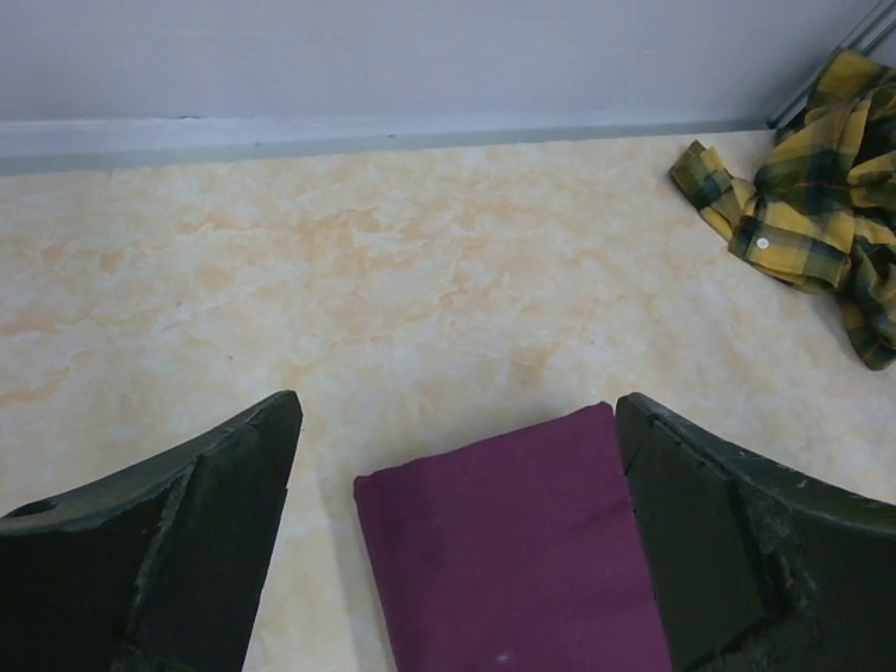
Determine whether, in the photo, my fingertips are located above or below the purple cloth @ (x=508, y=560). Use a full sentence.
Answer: The fingertips appear above the purple cloth @ (x=508, y=560) in the photo.
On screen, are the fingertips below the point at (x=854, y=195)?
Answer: Yes.
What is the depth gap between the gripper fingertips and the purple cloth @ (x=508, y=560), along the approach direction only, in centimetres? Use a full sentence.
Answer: In the gripper's forward direction, the gap from the tips to the purple cloth @ (x=508, y=560) measures 3 centimetres.
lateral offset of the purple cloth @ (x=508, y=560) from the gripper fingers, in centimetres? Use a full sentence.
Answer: Lining my fingers up with the purple cloth @ (x=508, y=560) takes a sideways move of 3 centimetres to the right.
